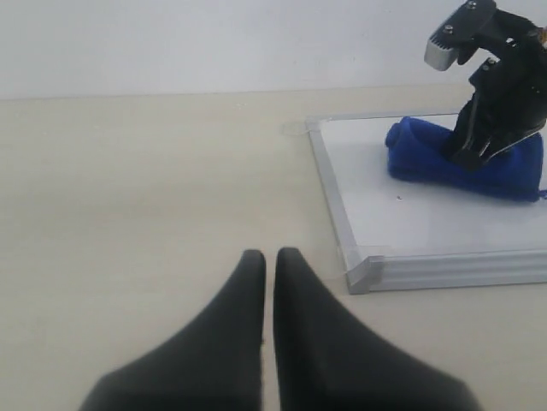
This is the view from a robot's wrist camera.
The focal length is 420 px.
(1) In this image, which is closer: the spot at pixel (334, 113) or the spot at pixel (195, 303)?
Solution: the spot at pixel (195, 303)
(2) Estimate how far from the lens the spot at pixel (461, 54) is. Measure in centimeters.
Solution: 35.7 centimetres
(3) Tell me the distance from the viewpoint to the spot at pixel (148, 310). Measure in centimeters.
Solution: 33.3 centimetres
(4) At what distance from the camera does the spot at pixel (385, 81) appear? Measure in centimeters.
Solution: 68.2 centimetres
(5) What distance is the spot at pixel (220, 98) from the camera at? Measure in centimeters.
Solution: 66.2 centimetres
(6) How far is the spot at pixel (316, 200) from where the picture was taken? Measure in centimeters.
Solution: 43.6 centimetres
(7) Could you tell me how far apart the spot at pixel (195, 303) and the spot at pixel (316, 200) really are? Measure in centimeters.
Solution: 16.7 centimetres
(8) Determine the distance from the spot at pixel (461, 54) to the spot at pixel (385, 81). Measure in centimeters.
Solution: 33.1 centimetres
